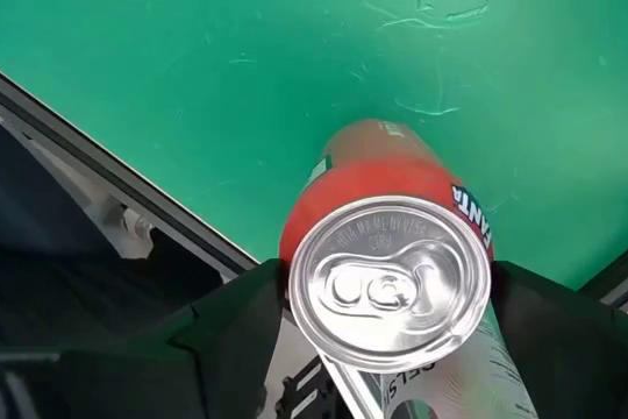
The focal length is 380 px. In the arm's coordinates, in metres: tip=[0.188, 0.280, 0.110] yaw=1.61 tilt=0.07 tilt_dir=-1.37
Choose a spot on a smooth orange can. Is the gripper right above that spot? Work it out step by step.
Smooth orange can: at (387, 249)
Going straight down, the gripper lands at: (392, 275)
Gap right in the image: about -0.001 m
Gap up in the image: about 0.013 m
Image right, in the arm's axes = (cos(yaw), sin(yaw)) = (cos(1.61), sin(1.61)) = (-0.039, 0.999)
Image up, in the arm's axes = (-sin(yaw), cos(yaw)) = (-0.999, -0.039)
Move = gap right * image right + gap up * image up = -0.001 * (-0.039, 0.999) + 0.013 * (-0.999, -0.039) = (-0.013, -0.002) m
Target = tip + move = (0.188, 0.280) + (-0.013, -0.002) = (0.175, 0.278) m
Length of the move = sqrt((-0.013)^2 + (-0.002)^2) = 0.013 m
Lined up (within 0.02 m)? 0.013 < 0.02, so yes
